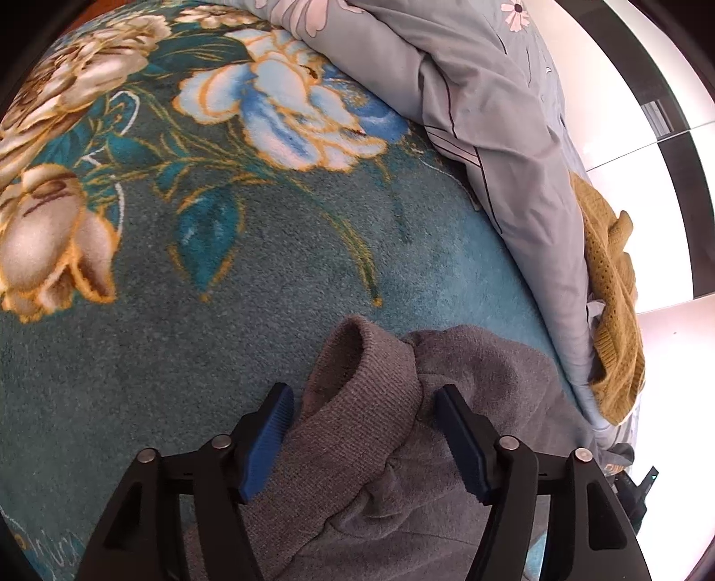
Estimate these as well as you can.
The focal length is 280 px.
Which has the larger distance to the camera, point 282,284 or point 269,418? Point 282,284
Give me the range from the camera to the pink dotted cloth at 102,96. I can't spot any pink dotted cloth.
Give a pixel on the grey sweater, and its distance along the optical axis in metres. 380,447, 0.09 m
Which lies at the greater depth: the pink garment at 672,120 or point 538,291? I don't see any pink garment in this image.
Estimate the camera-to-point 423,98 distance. Roughly 0.17 m
